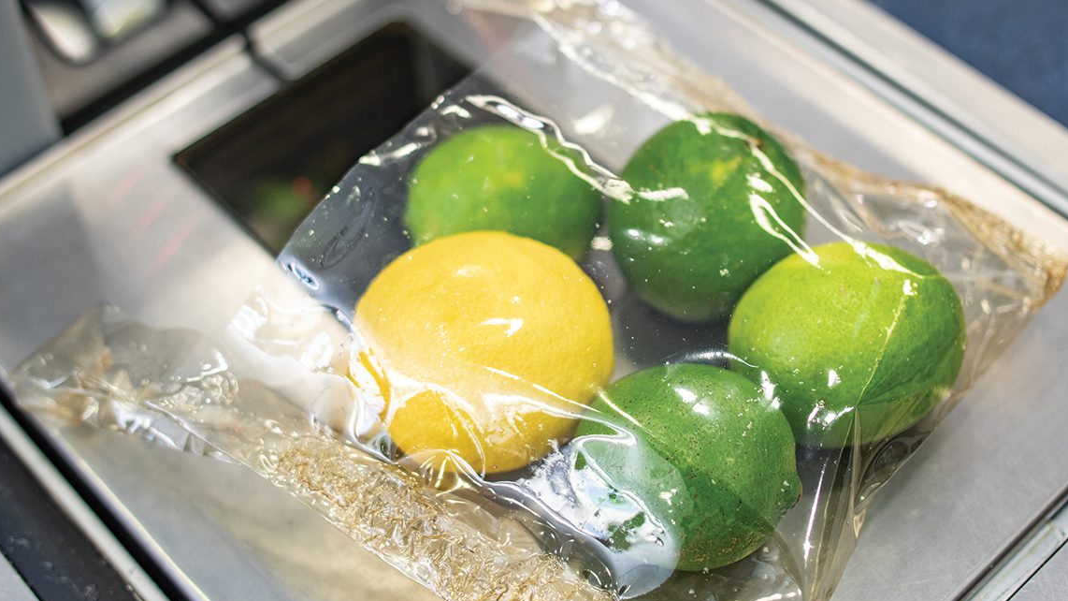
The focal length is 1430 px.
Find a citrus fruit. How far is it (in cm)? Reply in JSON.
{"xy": [483, 350], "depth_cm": 36.4}
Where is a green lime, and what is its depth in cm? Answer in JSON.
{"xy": [852, 339], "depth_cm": 36.6}
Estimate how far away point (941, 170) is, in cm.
48.7
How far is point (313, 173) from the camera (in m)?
0.480
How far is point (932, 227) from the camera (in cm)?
43.2
